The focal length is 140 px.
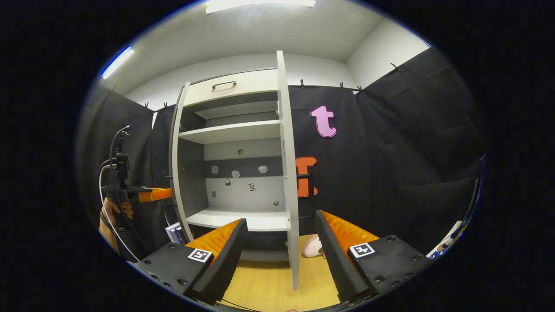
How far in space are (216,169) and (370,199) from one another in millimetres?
937

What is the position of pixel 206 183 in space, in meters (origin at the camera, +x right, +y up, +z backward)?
(-0.367, -0.143, -0.632)

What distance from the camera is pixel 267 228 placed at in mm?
434

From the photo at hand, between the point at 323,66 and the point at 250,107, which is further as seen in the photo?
the point at 323,66

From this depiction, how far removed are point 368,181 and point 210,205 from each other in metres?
0.917

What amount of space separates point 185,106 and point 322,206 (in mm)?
840

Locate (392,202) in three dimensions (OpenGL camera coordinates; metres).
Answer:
(0.729, -0.313, -0.617)

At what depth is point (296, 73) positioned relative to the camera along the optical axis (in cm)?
114.6

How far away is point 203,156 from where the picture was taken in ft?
2.058

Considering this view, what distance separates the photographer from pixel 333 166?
0.709 metres

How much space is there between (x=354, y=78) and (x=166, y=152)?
1929 mm

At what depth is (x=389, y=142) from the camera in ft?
2.194

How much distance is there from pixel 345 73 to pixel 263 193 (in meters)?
1.667

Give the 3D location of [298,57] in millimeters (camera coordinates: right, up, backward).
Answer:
(238, 1363, -1196)

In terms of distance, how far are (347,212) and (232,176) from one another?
2.242ft

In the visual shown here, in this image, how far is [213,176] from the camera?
635 mm

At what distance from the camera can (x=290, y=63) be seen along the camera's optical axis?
3.845 ft

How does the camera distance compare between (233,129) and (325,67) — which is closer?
(233,129)

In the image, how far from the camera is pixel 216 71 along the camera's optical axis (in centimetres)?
116.1

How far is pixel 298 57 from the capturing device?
3.917 feet

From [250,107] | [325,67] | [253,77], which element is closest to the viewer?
[253,77]

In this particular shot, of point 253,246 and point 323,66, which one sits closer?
point 253,246

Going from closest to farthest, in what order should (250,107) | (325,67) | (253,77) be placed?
(253,77) → (250,107) → (325,67)
